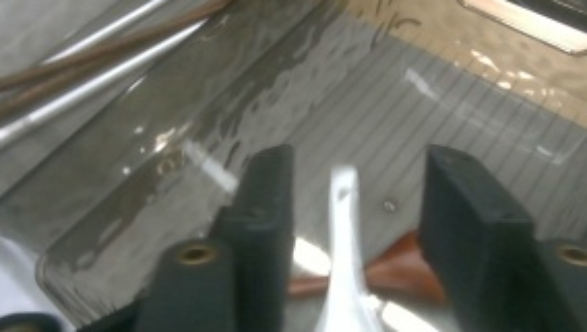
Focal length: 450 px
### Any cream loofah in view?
no

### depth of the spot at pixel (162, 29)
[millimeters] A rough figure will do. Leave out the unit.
314

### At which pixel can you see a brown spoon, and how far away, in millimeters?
(397, 273), 214 mm

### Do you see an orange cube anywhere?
no

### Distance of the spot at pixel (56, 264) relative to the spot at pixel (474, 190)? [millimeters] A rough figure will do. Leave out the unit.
154

